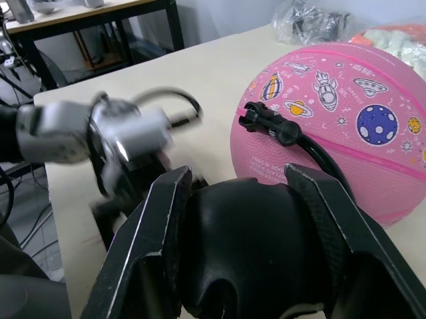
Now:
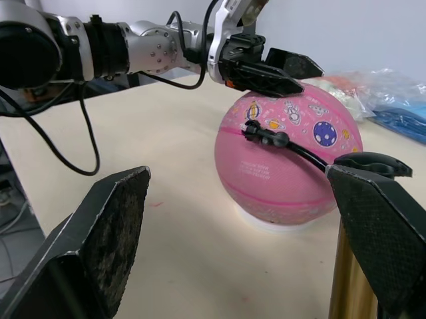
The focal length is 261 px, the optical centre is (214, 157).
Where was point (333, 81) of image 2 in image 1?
[411, 32]
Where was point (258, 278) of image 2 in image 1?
hidden
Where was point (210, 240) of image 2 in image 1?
hidden
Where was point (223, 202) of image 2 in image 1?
hidden
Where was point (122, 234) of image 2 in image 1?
on the gripper
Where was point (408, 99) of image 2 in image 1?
out of view
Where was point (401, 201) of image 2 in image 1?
on the gripper
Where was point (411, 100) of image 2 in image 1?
out of view
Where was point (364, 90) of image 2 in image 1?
out of view
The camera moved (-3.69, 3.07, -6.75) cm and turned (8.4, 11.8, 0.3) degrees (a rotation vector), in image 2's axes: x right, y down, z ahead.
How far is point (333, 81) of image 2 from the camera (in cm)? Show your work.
Match in image 1: (411, 32)
Lens distortion: small
Without the rotation = (411, 32) rotated by (-8.4, -11.8, -0.3) degrees = (329, 87)
Parallax in y = 87 - 81 = 6 px, too small to triangulate
Estimated depth ≈ 68.6 cm
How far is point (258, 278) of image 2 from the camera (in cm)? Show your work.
Match in image 1: hidden, so can't triangulate
Estimated depth ≈ 27.4 cm
